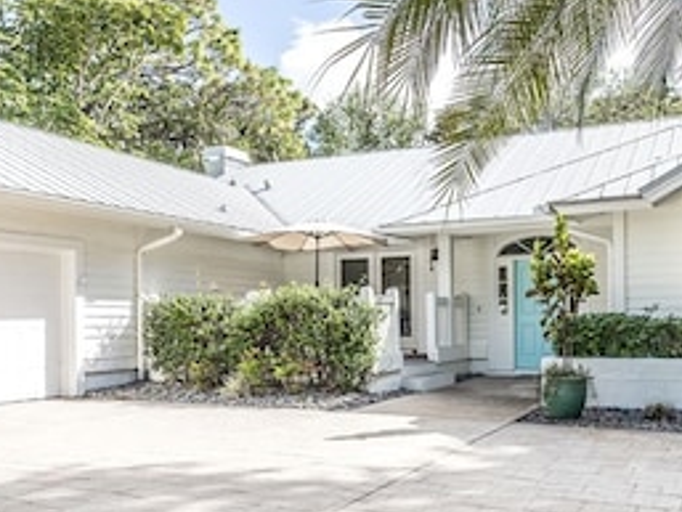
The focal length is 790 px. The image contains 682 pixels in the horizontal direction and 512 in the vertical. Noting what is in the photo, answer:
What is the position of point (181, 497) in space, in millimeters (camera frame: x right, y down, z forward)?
(-1223, 1853, 6100)

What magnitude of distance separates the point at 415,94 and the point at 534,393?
874 centimetres

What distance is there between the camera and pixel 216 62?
26.4 metres

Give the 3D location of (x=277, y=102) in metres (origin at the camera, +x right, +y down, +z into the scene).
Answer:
(-2.24, -5.42, 27.72)

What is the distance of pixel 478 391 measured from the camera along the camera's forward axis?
12.8 m

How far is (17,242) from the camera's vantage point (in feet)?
37.9

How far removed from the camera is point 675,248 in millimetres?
11560

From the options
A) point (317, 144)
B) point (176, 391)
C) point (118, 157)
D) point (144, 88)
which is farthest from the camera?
point (317, 144)

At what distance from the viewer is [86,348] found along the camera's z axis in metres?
12.6

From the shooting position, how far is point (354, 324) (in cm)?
1172

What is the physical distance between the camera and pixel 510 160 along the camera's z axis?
15371mm

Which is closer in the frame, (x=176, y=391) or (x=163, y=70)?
(x=176, y=391)

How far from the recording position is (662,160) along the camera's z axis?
12786mm

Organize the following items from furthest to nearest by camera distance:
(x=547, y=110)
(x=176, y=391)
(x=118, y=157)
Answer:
(x=118, y=157), (x=176, y=391), (x=547, y=110)

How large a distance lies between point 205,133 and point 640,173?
1749 centimetres

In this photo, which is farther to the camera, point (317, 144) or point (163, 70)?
point (317, 144)

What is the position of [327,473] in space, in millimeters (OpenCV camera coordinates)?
(-116, 1901, 6935)

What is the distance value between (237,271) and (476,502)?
1088cm

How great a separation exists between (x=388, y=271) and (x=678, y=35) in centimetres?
1028

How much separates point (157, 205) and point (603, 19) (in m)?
9.62

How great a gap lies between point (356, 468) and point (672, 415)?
16.7ft

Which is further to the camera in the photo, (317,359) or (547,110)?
(317,359)

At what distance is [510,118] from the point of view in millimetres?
5239
